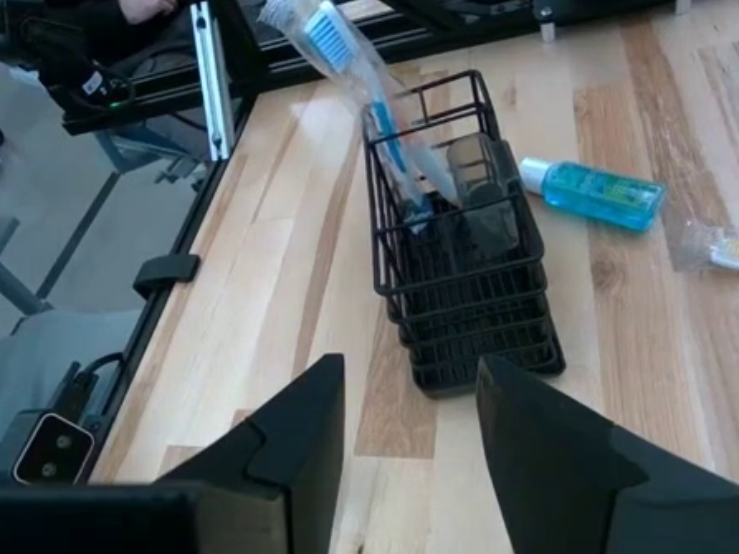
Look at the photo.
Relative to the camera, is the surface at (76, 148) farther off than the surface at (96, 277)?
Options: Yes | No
Yes
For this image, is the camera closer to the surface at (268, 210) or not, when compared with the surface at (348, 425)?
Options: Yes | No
No
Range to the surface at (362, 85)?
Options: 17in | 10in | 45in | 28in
10in
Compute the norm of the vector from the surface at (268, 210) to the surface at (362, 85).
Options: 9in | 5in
9in
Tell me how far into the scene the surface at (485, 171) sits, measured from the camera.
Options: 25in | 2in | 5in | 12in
12in
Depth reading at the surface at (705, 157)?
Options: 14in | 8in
14in
